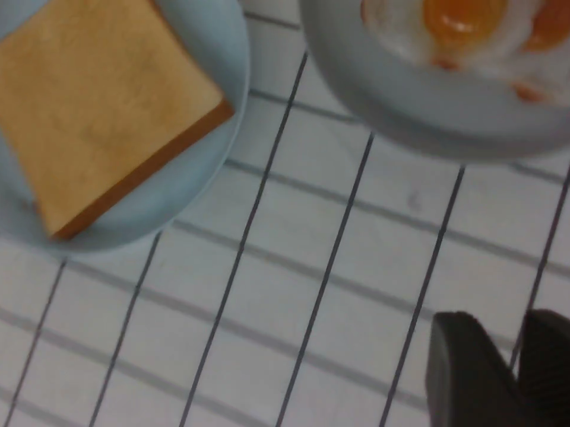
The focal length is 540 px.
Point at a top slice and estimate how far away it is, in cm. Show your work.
Position in the image: (101, 98)
Opposite edges: (15, 153), (174, 33)
Size in pixels = √((174 - 15)² + (153 - 33)²) = 199 px
Physical size ≈ 11.3 cm
Depth = focal length · physical size / size in pixels = 540 · 11.3 / 199 = 30.7 cm
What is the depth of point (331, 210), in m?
0.291
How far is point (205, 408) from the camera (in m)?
0.291
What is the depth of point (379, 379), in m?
0.274
